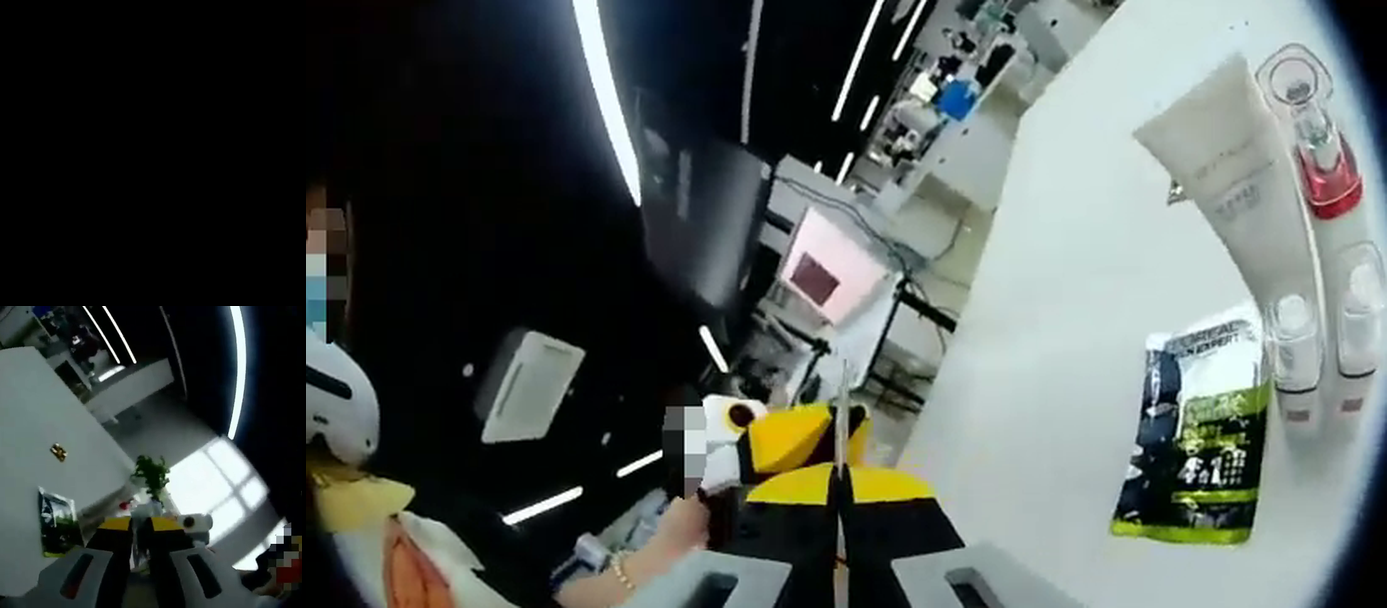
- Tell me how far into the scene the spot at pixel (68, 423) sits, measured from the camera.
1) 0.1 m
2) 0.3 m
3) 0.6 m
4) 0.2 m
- 3) 0.6 m
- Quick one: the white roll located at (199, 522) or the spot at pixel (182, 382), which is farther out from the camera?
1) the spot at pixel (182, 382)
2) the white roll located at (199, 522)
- 1) the spot at pixel (182, 382)
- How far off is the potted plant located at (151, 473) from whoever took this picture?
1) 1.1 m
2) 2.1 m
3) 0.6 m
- 1) 1.1 m
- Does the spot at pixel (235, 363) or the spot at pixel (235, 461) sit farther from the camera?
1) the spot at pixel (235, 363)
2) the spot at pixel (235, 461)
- 2) the spot at pixel (235, 461)
